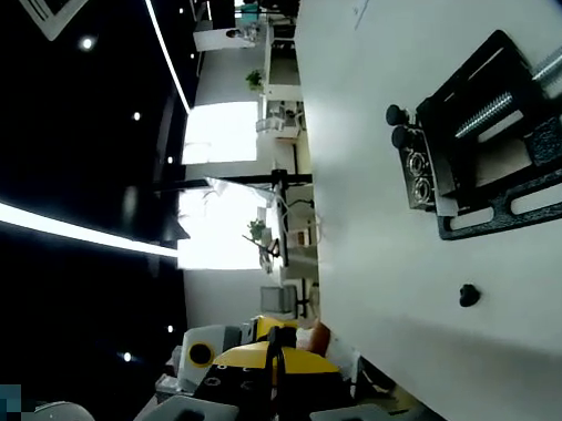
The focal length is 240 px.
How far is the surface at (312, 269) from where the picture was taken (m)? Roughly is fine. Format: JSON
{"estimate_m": 2.7}
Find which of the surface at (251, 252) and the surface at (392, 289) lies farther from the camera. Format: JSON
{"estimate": "surface at (251, 252)"}
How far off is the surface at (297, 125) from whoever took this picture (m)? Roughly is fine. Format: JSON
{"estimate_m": 4.1}
